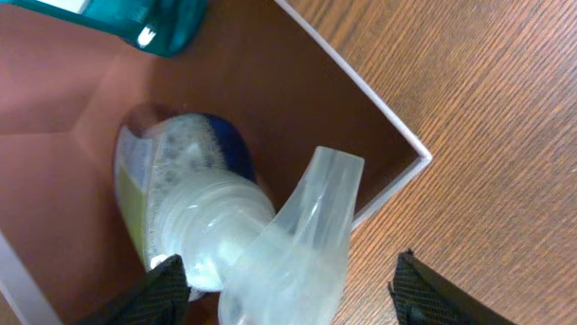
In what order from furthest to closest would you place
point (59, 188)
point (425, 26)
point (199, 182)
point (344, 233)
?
point (59, 188) > point (425, 26) > point (199, 182) > point (344, 233)

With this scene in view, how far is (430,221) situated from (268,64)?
0.427 ft

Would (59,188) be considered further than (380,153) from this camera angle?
Yes

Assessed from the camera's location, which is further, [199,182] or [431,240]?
[431,240]

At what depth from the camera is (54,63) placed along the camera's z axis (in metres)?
0.20

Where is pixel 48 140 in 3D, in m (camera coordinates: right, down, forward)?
(-0.182, -0.017, 0.233)

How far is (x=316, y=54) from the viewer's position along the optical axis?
17.7cm

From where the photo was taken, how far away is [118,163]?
166mm

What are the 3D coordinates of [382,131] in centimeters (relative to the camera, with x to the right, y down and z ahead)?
(5.2, -1.7, 16.9)

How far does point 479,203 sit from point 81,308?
0.22 metres

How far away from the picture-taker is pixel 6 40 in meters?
0.17

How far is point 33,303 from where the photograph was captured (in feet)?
0.52

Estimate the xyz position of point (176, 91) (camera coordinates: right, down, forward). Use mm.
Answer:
(-78, -50, 216)

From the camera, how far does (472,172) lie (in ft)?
0.51

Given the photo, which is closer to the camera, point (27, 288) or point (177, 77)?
point (27, 288)

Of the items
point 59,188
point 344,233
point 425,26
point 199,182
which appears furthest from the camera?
point 59,188

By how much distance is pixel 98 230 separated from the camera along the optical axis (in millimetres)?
210

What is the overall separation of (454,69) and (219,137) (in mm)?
121

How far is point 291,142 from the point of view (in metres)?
0.19

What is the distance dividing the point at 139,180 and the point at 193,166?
27 millimetres

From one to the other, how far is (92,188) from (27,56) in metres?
0.10

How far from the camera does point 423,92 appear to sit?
159 mm

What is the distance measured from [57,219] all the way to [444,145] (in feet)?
0.77
